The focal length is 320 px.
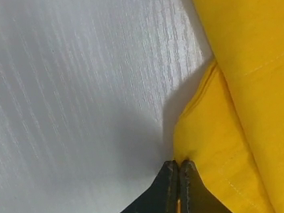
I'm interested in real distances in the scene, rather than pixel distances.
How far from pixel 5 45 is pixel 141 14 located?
0.048 m

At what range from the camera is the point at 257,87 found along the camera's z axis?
132mm

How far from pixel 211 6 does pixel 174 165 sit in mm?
66

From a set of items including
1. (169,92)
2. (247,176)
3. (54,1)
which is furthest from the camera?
(247,176)

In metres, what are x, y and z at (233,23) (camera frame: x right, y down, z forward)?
(0.036, -0.032, 0.122)

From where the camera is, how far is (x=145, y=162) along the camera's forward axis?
0.141 meters

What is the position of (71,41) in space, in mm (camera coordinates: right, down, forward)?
(-25, -23, 117)

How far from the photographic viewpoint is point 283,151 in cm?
14.7

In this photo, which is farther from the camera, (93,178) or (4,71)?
(93,178)

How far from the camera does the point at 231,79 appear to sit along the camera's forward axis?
5.13 inches

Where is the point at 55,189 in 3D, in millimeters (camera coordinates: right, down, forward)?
(-37, 35, 136)

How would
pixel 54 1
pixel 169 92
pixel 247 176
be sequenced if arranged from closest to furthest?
1. pixel 54 1
2. pixel 169 92
3. pixel 247 176

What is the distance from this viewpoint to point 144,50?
4.88 inches

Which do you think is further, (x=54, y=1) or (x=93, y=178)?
(x=93, y=178)

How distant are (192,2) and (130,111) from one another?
1.93 inches

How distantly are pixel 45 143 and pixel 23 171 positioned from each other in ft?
0.049

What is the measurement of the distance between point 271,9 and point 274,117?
0.157 feet

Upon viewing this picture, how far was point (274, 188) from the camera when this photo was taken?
0.510 feet

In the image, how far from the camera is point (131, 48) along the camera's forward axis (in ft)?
0.402

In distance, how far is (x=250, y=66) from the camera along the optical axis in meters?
0.128

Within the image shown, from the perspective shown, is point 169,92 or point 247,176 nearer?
point 169,92

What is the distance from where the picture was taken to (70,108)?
0.125m

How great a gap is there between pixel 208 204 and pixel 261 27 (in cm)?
7.5
